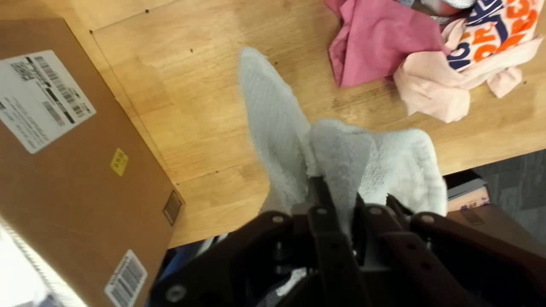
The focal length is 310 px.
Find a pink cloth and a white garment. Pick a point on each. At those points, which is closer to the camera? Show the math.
Pink cloth: at (387, 31), depth ≈ 47.1 cm
White garment: at (370, 163), depth ≈ 16.0 cm
Comparison: 16.0 < 47.1
Closer: white garment
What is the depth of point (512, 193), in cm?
174.2
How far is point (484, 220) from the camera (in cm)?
104.6
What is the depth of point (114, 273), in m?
0.402
